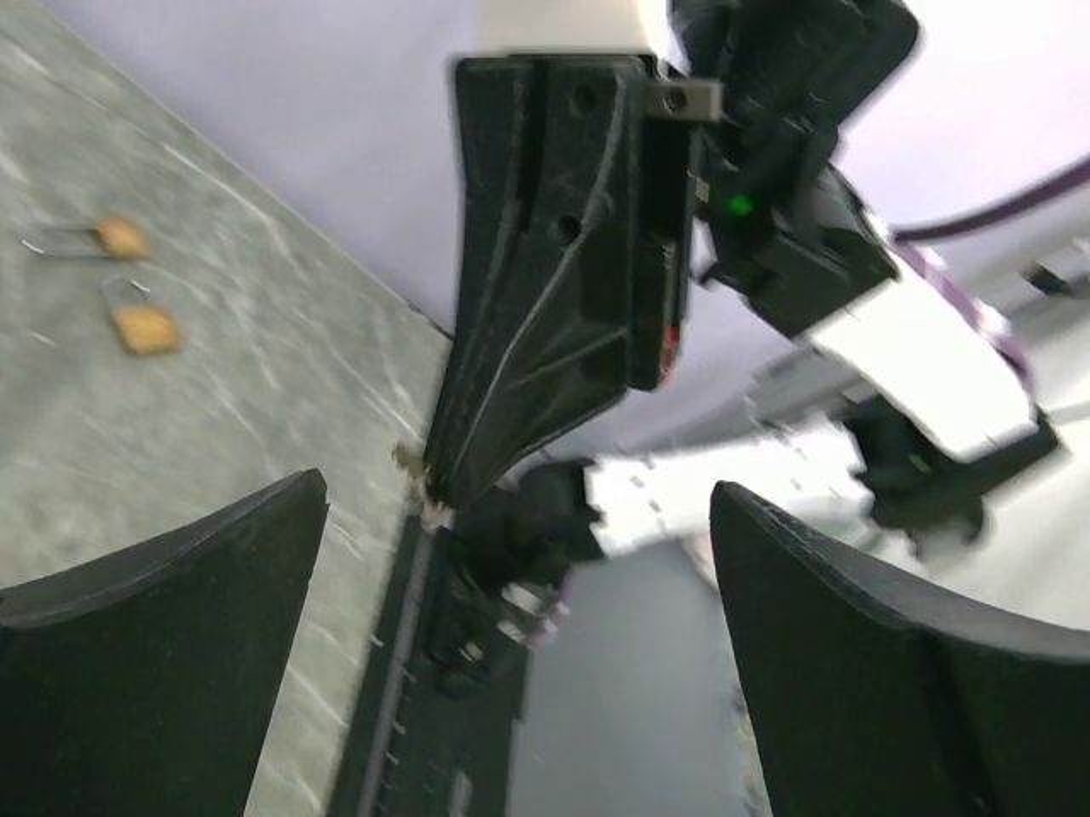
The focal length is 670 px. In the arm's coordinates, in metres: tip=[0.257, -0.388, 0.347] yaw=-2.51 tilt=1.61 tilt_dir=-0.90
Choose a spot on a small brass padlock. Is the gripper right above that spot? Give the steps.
Small brass padlock: pixel (145, 327)
Going straight down, the gripper lands at: (43, 766)
Error right in the picture ≈ -0.066 m (as if seen from straight overhead; perspective puts the point's pixel right of the landing spot)
Error up in the picture ≈ 0.257 m
Picture right, in the arm's axes = (cos(yaw), sin(yaw)) = (cos(-2.51), sin(-2.51)) = (-0.807, -0.590)
Picture up, in the arm's axes = (-sin(yaw), cos(yaw)) = (0.590, -0.807)
Move = error right · picture right + error up · picture up = -0.066 · (-0.807, -0.590) + 0.257 · (0.590, -0.807) = (0.205, -0.168) m
New position = tip + move = (0.257, -0.388) + (0.205, -0.168) = (0.462, -0.556) m
Length of the move = √(0.205² + (-0.168)²) = 0.265 m
Lined up (within 0.02 m)? 0.265 ≥ 0.02, so no
